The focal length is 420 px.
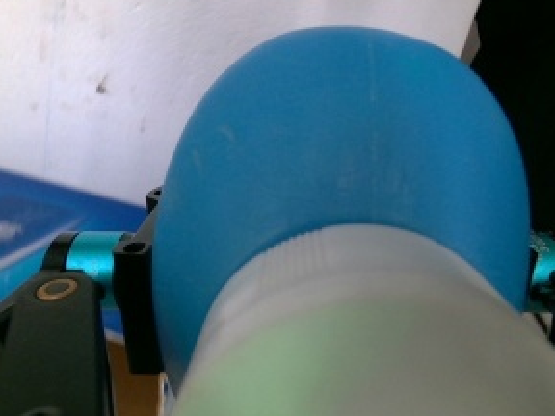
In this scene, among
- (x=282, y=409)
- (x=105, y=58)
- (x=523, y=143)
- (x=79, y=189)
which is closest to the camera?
(x=282, y=409)

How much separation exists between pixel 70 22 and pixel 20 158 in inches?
4.69

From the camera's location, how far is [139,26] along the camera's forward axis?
0.304 m

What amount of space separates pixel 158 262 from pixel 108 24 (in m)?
0.275

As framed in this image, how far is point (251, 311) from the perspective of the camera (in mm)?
64

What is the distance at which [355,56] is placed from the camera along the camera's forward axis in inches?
3.51

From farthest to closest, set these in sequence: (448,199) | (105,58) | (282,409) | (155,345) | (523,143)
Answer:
(523,143) → (105,58) → (155,345) → (448,199) → (282,409)

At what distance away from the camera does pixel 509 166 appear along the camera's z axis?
0.091m

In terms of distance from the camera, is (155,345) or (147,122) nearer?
(155,345)

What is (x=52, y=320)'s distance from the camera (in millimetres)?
77

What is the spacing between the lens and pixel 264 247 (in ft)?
0.265

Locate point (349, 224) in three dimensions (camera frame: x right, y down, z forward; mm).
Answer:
(14, 3, 80)

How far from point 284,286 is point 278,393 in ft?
0.060

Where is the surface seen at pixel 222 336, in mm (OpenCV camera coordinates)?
(-8, 19, 63)

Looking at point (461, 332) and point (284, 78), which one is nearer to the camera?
point (461, 332)

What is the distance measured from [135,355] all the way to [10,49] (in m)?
0.311

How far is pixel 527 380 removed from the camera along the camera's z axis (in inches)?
2.10

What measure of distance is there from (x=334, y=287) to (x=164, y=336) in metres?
0.050

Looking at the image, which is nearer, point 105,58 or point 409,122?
point 409,122

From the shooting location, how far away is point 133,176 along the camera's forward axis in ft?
1.119

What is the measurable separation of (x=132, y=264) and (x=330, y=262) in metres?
0.054

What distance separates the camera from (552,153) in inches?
15.21

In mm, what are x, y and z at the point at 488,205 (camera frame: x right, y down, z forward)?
(43, -1, 86)
